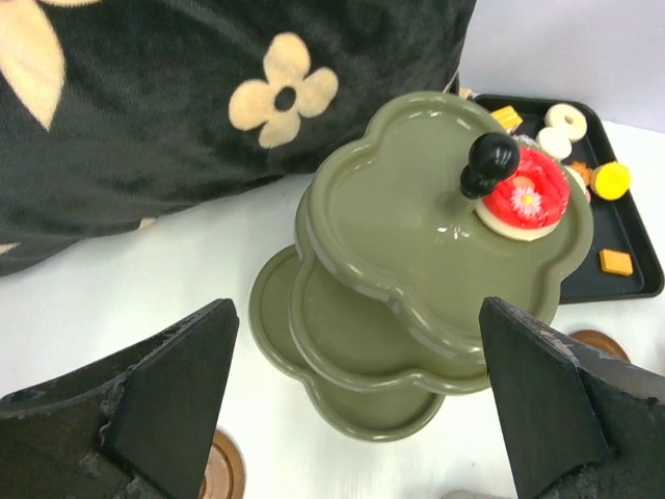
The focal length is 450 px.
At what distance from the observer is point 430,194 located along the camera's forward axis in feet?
1.029

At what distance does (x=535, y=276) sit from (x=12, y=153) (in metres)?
0.376

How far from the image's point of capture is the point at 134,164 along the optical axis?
1.252 ft

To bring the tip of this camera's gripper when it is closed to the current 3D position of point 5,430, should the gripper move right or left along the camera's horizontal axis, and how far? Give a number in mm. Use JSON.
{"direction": "left", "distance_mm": 47}

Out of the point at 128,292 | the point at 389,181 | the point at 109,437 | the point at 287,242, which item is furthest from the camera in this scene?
the point at 287,242

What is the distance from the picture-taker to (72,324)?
46.6 cm

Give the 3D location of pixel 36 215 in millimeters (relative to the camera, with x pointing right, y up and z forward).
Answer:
(-242, 28, 383)

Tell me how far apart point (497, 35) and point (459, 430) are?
526 millimetres

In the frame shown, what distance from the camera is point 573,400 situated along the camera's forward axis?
81 mm

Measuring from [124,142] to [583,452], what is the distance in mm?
371

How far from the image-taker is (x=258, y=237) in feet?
1.777

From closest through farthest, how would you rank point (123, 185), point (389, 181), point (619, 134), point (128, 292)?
1. point (389, 181)
2. point (123, 185)
3. point (128, 292)
4. point (619, 134)

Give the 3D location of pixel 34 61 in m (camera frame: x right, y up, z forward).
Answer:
(-0.193, 0.122, 0.305)

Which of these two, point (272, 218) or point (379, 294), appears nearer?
point (379, 294)

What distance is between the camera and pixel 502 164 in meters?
0.244

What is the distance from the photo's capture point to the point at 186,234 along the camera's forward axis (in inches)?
20.75

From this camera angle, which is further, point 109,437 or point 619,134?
point 619,134

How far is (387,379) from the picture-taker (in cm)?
36.0

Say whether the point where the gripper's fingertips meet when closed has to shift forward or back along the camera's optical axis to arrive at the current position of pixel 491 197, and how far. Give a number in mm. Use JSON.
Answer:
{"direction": "forward", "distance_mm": 144}

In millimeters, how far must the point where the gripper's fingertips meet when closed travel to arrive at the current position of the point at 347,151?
181

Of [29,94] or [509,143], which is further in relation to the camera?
[29,94]

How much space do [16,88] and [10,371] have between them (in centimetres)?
27.4

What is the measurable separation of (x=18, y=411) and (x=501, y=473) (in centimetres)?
52.4

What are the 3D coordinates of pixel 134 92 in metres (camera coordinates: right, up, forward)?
(-0.145, 0.116, 0.339)

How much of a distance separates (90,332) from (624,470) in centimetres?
49.6

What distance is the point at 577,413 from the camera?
0.260ft

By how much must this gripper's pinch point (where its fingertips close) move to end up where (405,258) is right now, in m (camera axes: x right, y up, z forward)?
(0.039, 0.013, 0.141)
